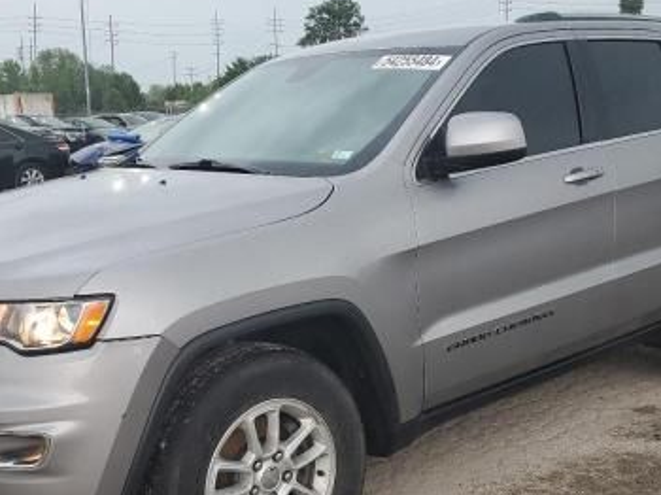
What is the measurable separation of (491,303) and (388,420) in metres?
0.61

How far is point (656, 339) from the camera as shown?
4566mm

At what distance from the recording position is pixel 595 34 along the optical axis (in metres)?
4.34

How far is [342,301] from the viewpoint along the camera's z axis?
308cm

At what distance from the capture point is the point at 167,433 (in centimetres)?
274

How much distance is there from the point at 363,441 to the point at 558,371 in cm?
116

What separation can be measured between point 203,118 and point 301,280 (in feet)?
5.32

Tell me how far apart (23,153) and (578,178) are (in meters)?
14.8

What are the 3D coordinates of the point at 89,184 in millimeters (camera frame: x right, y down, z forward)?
(-906, -237, 3751)

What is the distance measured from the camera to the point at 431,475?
4.06m

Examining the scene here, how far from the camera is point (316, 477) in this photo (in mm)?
3119

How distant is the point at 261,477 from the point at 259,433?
0.13 metres

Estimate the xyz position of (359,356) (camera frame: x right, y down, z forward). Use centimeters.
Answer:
(10, 35, 322)

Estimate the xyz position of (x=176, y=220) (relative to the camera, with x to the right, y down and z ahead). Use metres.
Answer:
(-0.46, -0.08, 2.96)

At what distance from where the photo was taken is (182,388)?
9.17ft

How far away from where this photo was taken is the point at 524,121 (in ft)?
12.7

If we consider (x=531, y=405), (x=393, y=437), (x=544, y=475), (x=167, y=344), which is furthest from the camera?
(x=531, y=405)

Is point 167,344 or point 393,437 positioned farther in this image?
point 393,437

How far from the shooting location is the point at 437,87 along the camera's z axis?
11.9ft

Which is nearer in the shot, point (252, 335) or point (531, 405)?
point (252, 335)

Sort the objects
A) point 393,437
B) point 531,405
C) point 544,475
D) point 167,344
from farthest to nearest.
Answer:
point 531,405, point 544,475, point 393,437, point 167,344

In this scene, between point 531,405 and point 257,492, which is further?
point 531,405

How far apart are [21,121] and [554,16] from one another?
93.5 feet
